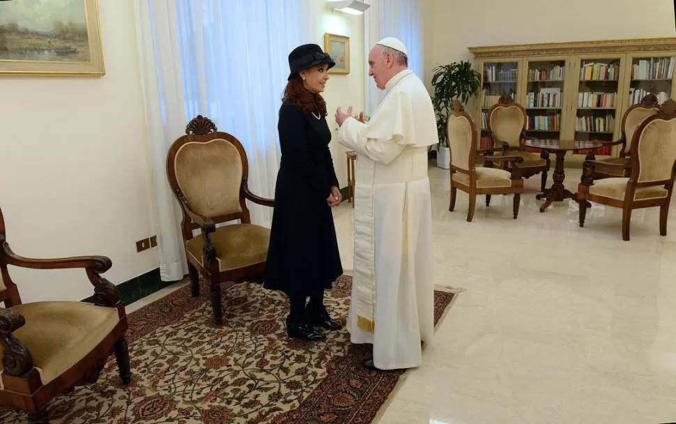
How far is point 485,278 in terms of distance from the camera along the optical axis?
3684 millimetres

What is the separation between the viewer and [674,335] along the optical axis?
280 cm

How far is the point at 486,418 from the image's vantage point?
214 cm

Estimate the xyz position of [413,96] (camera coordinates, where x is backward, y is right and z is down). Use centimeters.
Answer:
(-224, 34, -52)

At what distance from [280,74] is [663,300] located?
3.38 meters

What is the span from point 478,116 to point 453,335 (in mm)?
6169

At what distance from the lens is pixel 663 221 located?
14.8 ft

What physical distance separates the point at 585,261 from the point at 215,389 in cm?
304

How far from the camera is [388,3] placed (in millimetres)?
6637

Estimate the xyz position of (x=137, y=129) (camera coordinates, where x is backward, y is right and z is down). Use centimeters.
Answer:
(-331, -134, -55)

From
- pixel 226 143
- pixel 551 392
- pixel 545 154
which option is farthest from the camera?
pixel 545 154

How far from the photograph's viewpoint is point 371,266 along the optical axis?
244cm

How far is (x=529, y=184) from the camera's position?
22.2 feet

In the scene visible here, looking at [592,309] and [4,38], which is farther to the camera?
[592,309]

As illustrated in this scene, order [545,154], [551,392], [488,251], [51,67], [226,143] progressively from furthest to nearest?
[545,154] → [488,251] → [226,143] → [51,67] → [551,392]

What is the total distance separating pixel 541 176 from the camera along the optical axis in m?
7.11

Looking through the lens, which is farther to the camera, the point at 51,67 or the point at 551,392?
the point at 51,67

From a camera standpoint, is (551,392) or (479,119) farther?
(479,119)

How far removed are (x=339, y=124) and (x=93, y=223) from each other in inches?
67.7

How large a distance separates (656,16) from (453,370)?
7176mm

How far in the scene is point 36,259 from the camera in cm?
221

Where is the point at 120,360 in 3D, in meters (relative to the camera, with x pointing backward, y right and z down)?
(-2.38, -1.04, 0.71)

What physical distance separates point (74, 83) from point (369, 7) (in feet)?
12.9
